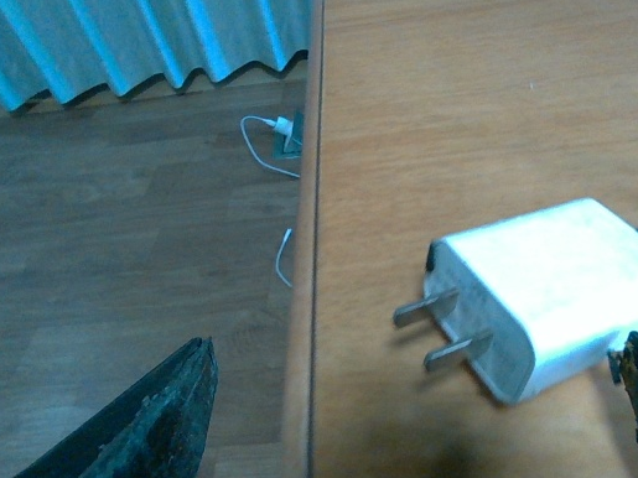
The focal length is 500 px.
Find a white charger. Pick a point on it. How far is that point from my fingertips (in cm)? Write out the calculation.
Where the fingertips would meet: pixel (404, 364), depth ≈ 10.2 cm
White charger: pixel (561, 297), depth ≈ 10.2 cm
Ahead = object depth - fingertip depth = 10.2 - 10.2 = 0.0 cm
Right of the fingertips ≈ 3.3 cm
Down from the fingertips ≈ -1.4 cm
Distance = sqrt(ahead^2 + right^2 + down^2) = sqrt(0.0^2 + 3.3^2 + (-1.4)^2) = 3.6 cm
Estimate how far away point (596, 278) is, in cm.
10.7
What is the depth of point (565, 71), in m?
0.224
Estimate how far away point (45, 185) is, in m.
1.124
